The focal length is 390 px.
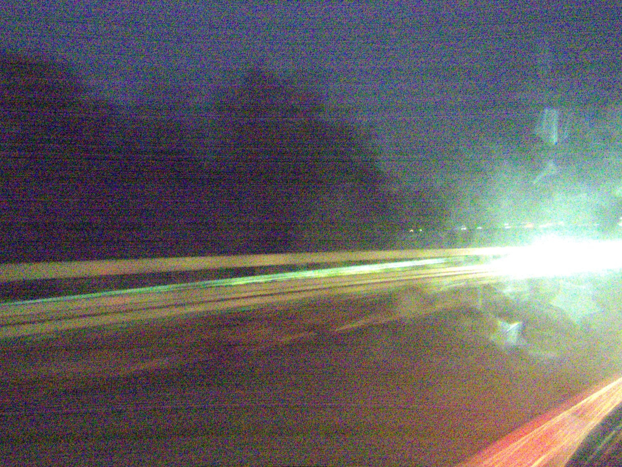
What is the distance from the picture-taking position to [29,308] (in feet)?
57.5

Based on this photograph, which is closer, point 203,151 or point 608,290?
point 608,290

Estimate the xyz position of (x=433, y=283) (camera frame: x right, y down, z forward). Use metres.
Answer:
(2.74, 1.07, 8.71)

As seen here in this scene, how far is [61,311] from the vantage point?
57.0 ft

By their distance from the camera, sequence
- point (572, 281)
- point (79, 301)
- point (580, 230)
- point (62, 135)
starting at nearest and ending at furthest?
point (572, 281) < point (79, 301) < point (580, 230) < point (62, 135)

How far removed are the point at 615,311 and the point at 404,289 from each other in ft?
13.4

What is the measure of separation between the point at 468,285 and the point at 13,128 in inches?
1181

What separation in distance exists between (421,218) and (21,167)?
3282 cm

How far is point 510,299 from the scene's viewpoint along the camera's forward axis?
871 cm

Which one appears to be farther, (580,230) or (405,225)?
(405,225)

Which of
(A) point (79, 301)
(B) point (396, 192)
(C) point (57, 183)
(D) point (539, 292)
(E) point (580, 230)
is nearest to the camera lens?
(D) point (539, 292)

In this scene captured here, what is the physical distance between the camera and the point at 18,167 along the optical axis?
941 inches

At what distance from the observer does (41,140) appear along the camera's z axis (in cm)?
3292

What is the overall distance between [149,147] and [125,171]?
25.7ft

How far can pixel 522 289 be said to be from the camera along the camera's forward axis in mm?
9539

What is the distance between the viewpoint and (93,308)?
1775cm

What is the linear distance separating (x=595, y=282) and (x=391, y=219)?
26.0 meters

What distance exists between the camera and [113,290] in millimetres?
18730

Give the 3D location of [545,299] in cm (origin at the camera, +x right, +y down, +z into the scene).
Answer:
(520, 141, 869)

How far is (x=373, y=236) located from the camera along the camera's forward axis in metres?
41.3

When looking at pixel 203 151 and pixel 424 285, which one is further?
pixel 203 151

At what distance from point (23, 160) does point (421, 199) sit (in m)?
33.2

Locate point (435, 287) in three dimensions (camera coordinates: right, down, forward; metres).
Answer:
(2.80, 1.16, 8.77)
